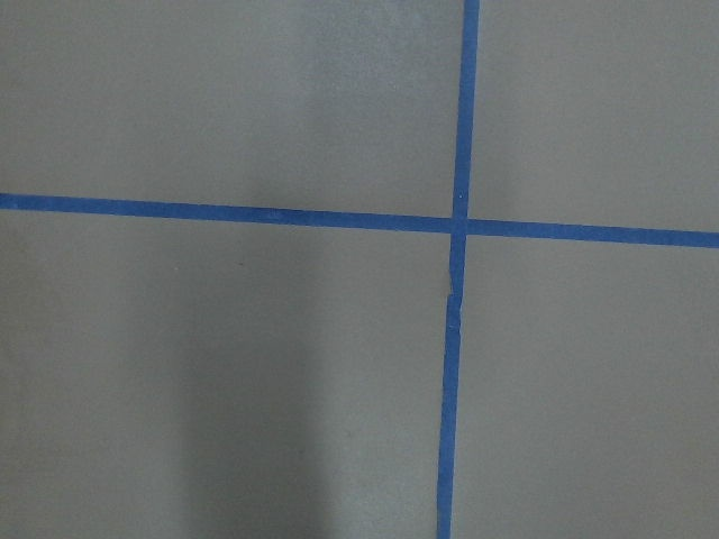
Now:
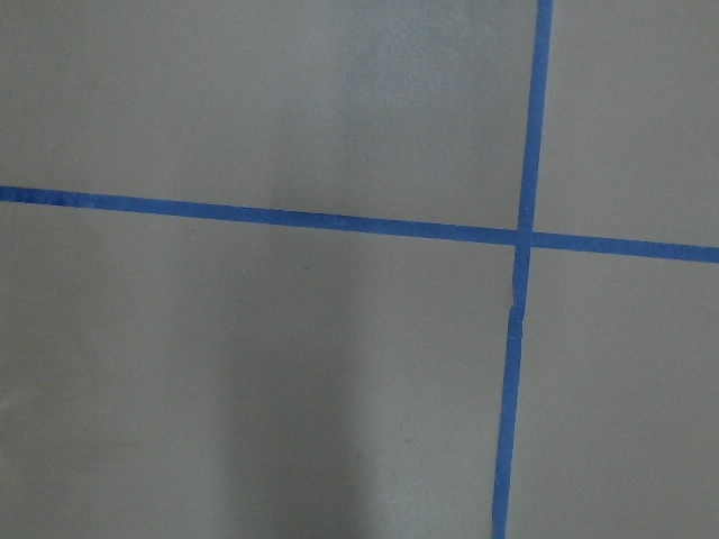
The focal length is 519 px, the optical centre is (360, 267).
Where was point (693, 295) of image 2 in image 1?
[625, 277]
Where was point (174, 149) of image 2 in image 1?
[101, 146]
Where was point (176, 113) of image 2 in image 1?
[102, 109]
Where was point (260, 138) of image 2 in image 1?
[189, 132]
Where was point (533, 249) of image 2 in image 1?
[468, 237]
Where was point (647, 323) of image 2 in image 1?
[582, 306]
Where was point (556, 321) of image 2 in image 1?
[493, 308]
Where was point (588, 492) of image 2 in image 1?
[530, 476]
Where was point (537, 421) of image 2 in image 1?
[478, 408]
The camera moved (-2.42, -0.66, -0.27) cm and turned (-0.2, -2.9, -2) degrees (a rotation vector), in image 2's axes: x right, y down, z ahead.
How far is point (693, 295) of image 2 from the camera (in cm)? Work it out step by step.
Same point in image 1: (625, 277)
Lens distortion: small
Without the rotation = (625, 277) rotated by (0.2, 2.9, 2) degrees = (658, 285)
Parallax in x = 658 - 693 = -35 px
Pixels from centre = 658 - 360 = 298 px
Depth = (focal length × move right - pixels from centre × move ahead) / parallax = (519 × (-2.42) - 298 × (-0.27)) / (-35) = (-1255.98 - (-80.46)) / (-35) = -1175.52 / (-35) = 33.6 cm
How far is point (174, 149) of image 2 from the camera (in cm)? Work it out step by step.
Same point in image 1: (101, 146)
Lens distortion: small
Without the rotation = (101, 146) rotated by (0.2, 2.9, 2) degrees = (137, 139)
Parallax in x = 137 - 174 = -37 px
Pixels from centre = 137 - 360 = -223 px
Depth = (focal length × move right - pixels from centre × move ahead) / parallax = (519 × (-2.42) - (-223) × (-0.27)) / (-37) = (-1255.98 - 60.21) / (-37) = -1316.19 / (-37) = 35.6 cm
